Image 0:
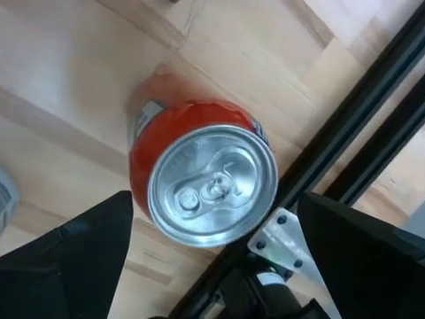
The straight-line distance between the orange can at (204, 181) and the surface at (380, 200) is 267 millimetres.
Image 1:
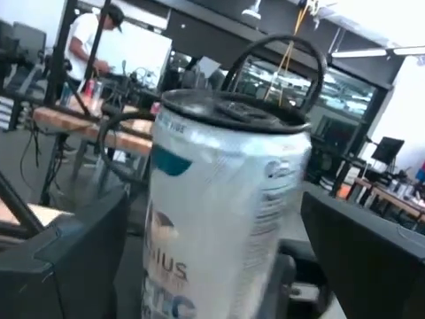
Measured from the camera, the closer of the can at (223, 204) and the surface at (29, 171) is the can at (223, 204).
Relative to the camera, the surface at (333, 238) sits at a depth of 90 millimetres.
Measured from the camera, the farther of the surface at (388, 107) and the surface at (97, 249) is the surface at (388, 107).
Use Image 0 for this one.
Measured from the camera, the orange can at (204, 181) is 112 millimetres away.
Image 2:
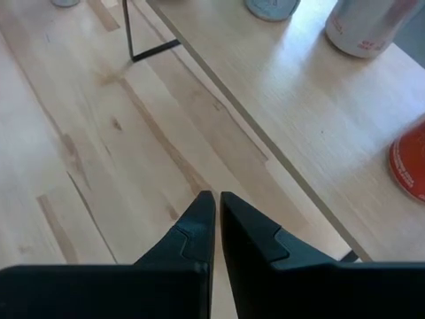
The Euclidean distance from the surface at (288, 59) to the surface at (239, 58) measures 49 millimetres.
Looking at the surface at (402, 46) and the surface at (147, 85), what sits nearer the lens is the surface at (147, 85).
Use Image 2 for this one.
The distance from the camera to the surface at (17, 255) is 298 millimetres.
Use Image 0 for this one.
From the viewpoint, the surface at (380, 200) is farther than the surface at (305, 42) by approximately 77 millimetres.
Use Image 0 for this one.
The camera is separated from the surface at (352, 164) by 280 millimetres.
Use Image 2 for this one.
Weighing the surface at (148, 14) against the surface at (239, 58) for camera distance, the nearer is the surface at (239, 58).
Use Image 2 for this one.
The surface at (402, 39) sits 1888 millimetres from the camera.
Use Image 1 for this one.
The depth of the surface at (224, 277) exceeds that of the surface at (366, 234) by 37 millimetres.
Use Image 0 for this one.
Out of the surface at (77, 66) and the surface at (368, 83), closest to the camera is the surface at (77, 66).
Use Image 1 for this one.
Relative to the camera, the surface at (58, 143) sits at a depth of 1549 millimetres.
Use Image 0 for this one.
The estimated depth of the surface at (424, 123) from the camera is 268 millimetres.
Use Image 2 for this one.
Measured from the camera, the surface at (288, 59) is 280 millimetres away.
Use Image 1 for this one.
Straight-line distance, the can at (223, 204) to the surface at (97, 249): 43 millimetres.
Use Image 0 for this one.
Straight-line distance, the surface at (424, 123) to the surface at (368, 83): 69 millimetres.
